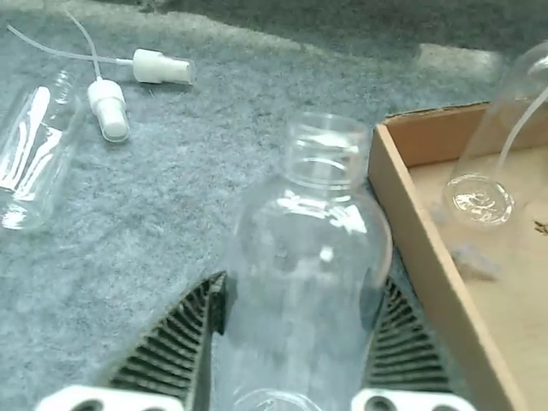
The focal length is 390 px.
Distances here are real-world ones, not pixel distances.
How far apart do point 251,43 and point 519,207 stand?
0.768 feet

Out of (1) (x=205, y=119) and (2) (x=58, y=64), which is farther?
(2) (x=58, y=64)

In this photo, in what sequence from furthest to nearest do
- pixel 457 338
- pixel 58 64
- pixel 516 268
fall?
1. pixel 58 64
2. pixel 516 268
3. pixel 457 338

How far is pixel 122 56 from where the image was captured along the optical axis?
31.7 centimetres

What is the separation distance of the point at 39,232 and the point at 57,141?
0.240 feet

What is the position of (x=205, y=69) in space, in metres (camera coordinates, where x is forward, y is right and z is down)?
(0.304, -0.061, -0.107)

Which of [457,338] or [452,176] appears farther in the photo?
[452,176]

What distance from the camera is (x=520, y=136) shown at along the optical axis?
0.774 feet

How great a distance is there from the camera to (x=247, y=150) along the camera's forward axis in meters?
0.255

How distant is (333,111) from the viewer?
0.273 m

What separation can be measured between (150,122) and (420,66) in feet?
0.679

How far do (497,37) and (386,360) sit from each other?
0.322m

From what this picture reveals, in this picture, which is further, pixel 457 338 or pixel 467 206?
pixel 467 206

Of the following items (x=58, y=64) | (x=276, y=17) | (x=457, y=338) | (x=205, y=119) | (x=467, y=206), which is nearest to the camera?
(x=457, y=338)

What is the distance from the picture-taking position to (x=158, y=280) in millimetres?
204

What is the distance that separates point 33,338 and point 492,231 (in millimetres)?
243

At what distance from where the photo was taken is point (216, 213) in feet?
0.746

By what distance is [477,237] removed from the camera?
8.29 inches

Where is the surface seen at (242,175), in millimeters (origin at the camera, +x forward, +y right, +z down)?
(243, -26, -19)

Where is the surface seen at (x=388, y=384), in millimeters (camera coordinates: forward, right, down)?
(84, 23, 39)

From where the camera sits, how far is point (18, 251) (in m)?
0.217

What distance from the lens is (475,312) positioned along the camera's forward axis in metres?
0.147

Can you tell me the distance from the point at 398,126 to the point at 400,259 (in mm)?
72
